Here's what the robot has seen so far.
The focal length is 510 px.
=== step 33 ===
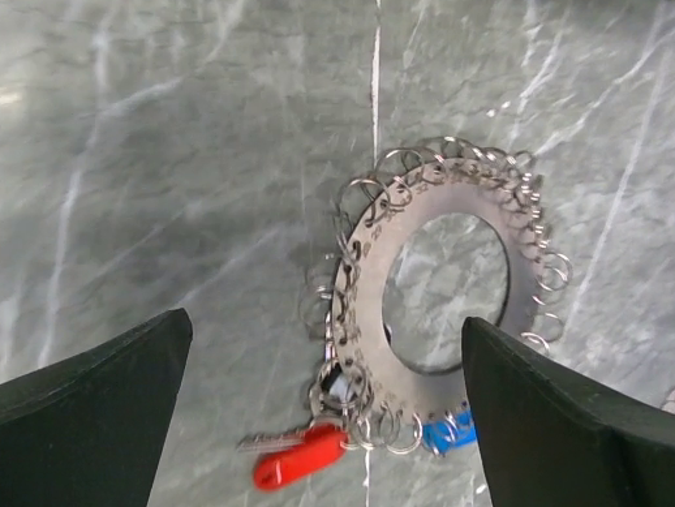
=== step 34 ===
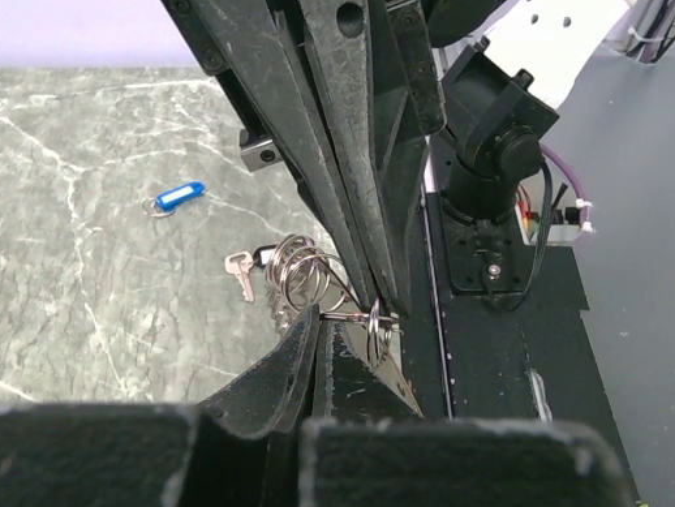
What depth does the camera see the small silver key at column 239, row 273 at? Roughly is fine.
~18 inches
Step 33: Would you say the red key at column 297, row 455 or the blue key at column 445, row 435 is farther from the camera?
The blue key
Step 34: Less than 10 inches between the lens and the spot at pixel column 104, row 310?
No
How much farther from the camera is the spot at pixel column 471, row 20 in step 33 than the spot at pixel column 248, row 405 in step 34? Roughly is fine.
6 inches
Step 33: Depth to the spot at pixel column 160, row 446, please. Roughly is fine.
~5 inches
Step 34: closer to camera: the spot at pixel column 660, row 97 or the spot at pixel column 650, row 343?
The spot at pixel column 650, row 343
